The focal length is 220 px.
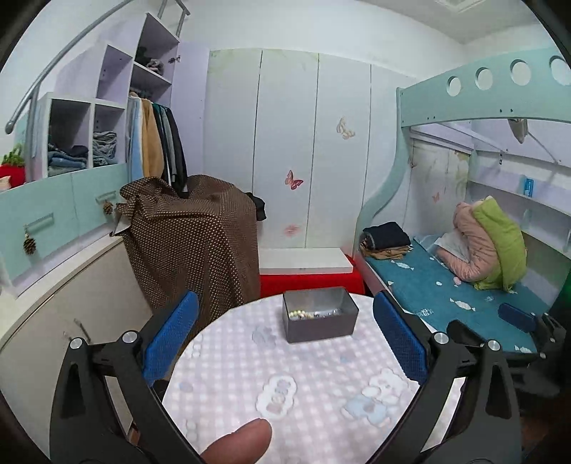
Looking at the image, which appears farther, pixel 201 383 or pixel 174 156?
pixel 174 156

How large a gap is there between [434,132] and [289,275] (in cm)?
155.8

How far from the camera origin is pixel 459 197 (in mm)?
1532

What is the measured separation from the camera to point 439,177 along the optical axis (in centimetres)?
147.4

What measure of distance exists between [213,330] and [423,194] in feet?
5.786

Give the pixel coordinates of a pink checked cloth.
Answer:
(286,375)

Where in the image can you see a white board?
(306, 271)

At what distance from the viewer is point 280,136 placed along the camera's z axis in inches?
53.61

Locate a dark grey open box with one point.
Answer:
(319, 316)

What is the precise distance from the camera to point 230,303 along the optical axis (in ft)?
2.679

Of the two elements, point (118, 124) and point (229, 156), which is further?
point (229, 156)

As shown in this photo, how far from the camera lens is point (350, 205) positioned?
5.050 feet

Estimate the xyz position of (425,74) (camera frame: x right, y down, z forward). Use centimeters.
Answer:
(116.0, -129.2, 119.6)

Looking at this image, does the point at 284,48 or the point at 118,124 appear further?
the point at 284,48

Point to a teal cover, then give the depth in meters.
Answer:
[446, 285], 1.013 meters

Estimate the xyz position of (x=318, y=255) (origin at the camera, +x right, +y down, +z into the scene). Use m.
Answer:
(0.223, 0.178, 1.503)

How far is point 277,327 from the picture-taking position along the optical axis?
0.439 metres

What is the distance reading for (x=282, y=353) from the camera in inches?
14.60

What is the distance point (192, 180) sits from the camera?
128.8 cm

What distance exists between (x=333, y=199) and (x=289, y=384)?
1348 mm

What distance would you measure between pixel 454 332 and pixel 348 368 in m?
0.270
